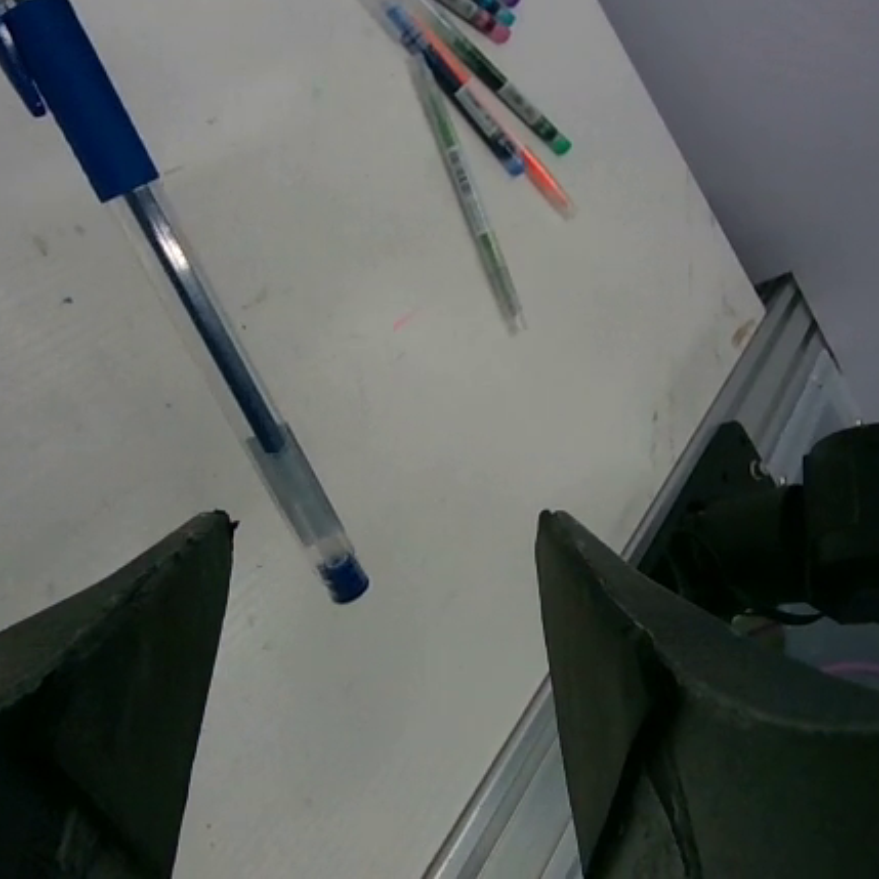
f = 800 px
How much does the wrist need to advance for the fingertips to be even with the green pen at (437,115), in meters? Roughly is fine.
0.31

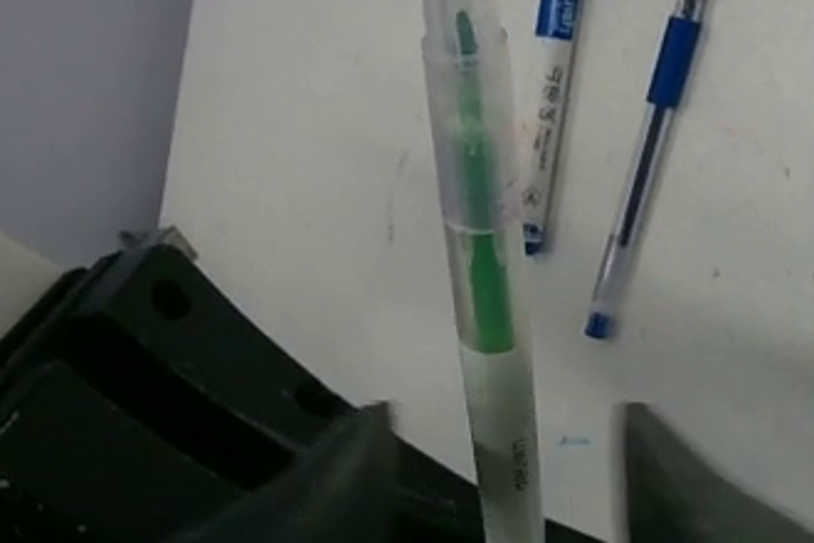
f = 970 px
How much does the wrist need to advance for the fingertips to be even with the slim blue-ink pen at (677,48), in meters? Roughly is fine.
0.17

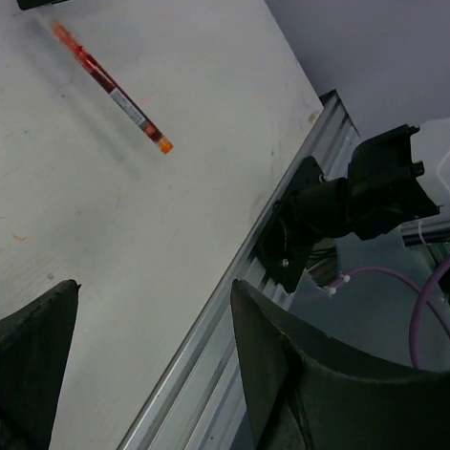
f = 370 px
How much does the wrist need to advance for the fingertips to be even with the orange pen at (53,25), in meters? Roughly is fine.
0.23

